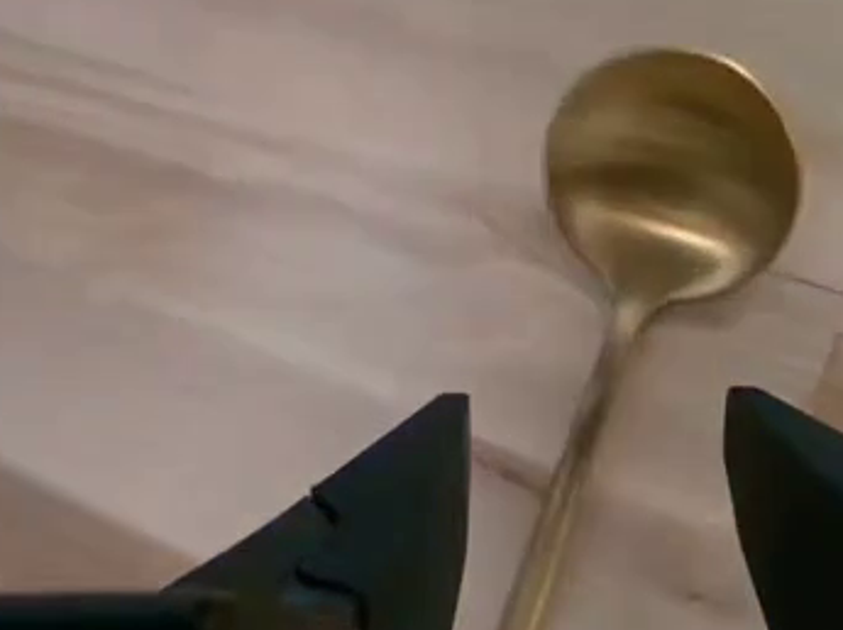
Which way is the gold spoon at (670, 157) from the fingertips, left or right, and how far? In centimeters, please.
1.1 cm to the right
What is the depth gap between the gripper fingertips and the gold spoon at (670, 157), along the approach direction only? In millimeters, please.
~26 mm
